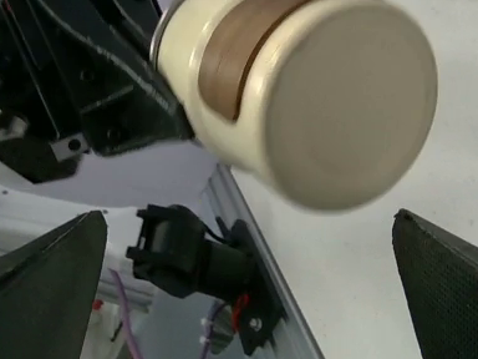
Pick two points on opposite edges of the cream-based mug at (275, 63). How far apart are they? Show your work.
Physical size ~ 9.6 cm
Edge pixels: (173, 4), (419, 147)
Size in the image = sqrt((419 - 173)**2 + (147 - 4)**2) = 285 px
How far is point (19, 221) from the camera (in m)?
0.506
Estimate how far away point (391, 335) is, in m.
0.377
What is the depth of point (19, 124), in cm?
33.0
